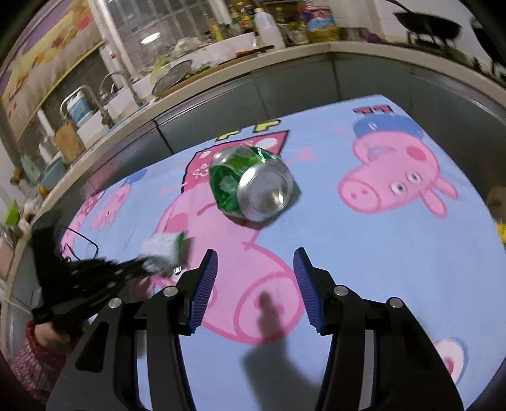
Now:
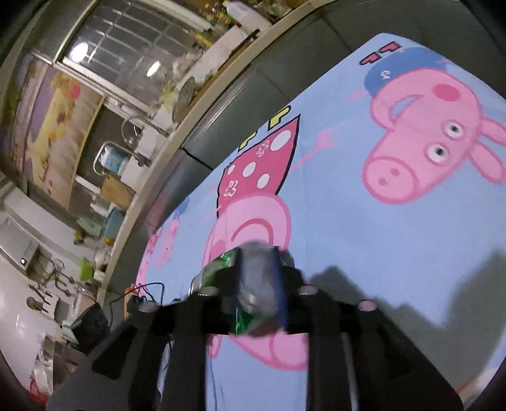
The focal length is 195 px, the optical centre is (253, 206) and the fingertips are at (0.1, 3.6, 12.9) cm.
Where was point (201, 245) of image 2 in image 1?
[155, 215]
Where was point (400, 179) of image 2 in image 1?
[367, 197]
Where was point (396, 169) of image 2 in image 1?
[365, 190]
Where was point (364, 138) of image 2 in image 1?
[342, 163]
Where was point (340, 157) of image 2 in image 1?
[320, 170]
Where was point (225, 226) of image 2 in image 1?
[191, 201]
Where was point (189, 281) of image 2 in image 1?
[134, 247]
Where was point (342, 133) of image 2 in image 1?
[325, 155]
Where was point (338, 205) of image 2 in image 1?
[313, 204]
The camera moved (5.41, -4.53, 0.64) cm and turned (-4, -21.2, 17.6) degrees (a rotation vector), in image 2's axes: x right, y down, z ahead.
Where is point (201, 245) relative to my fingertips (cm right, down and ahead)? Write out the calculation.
Match in image 1: (155, 215)
Lens distortion: too large to triangulate
Depth by eye ≈ 33.2 cm
Right of the camera ≈ -9.3 cm
Down from the camera ≈ 7.0 cm
Offset = (right, down, depth) - fingertips = (-9.3, 7.0, 33.2) - (0.1, 3.6, 12.9) = (-9.4, 3.4, 20.3) cm
Is that point where the fingertips would close? no
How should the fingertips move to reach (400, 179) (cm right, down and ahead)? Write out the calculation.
Match in image 1: (367, 197)
Lens distortion: too large to triangulate
Depth by eye ≈ 12.2 cm
Right of the camera ≈ 11.7 cm
Down from the camera ≈ -2.1 cm
Offset = (right, down, depth) - fingertips = (11.7, -2.1, 12.2) - (0.1, 3.6, 12.9) = (11.6, -5.7, -0.7) cm
Is that point where the fingertips would close? no
